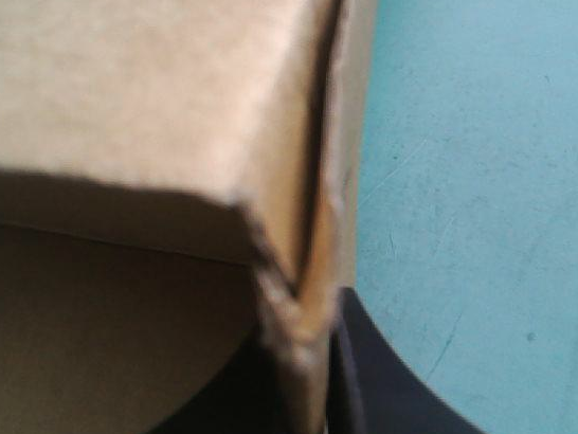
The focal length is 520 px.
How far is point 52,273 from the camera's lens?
24.1 centimetres

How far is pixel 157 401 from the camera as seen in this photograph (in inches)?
9.15

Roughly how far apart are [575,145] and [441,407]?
0.891 ft

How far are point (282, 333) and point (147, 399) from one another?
159 mm

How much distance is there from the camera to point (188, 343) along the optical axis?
0.239m

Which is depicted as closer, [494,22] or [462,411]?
[462,411]

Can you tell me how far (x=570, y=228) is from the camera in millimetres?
270

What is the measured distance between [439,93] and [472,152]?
49mm

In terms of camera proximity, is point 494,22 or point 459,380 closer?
point 459,380

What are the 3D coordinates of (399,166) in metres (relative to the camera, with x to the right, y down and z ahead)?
(0.063, -0.029, 0.296)

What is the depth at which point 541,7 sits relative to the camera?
35.7 cm

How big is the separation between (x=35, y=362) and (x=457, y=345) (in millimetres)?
188

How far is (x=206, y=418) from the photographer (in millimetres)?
72

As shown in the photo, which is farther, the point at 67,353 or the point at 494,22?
the point at 494,22

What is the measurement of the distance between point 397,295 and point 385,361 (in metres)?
0.174

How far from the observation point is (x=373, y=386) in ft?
0.263

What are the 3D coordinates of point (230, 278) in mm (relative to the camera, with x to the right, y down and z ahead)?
(-27, 28, 242)

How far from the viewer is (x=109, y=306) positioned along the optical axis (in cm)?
24.2

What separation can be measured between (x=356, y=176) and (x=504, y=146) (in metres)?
0.090

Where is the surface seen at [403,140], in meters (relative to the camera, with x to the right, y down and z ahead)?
(0.068, -0.046, 0.306)

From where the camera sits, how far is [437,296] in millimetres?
256
